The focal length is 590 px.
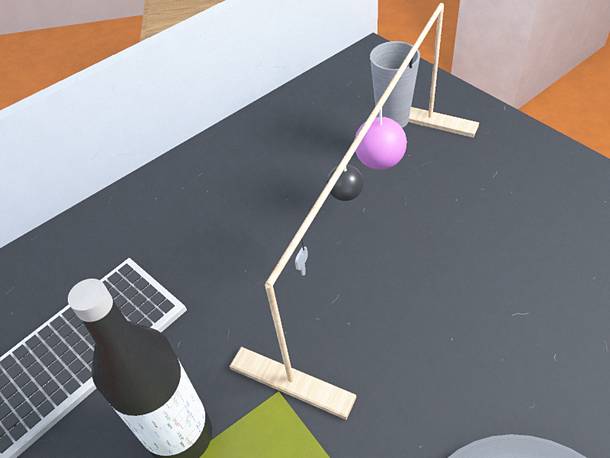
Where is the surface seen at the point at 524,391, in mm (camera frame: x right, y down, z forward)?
(260, 193, 697)

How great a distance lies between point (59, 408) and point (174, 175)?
413 mm

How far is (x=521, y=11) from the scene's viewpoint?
6.802 ft

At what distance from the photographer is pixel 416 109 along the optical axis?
1.02 metres

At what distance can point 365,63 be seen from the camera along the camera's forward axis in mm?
1138

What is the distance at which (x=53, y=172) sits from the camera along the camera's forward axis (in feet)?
2.96

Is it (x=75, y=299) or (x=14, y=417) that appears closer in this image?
(x=75, y=299)

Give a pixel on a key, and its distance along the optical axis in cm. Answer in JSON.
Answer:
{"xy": [301, 260], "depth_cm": 62.7}

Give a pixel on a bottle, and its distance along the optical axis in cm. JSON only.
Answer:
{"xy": [142, 377], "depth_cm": 52.6}

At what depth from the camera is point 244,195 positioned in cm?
94.2

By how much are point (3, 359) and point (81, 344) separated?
10.1cm

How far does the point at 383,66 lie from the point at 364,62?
0.29 metres

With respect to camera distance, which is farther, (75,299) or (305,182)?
(305,182)

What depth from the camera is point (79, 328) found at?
0.79 meters

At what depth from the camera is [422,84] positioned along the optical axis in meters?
1.08

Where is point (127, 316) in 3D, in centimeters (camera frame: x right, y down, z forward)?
(-24.0, 11.8, 79.6)

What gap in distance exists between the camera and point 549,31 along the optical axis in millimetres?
2184

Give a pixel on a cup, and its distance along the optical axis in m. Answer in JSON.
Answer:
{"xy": [383, 76], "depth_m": 0.810}

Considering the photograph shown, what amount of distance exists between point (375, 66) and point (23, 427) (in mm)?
641

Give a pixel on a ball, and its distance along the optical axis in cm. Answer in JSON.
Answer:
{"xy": [382, 144], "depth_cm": 74.0}

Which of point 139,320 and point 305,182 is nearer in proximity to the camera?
point 139,320
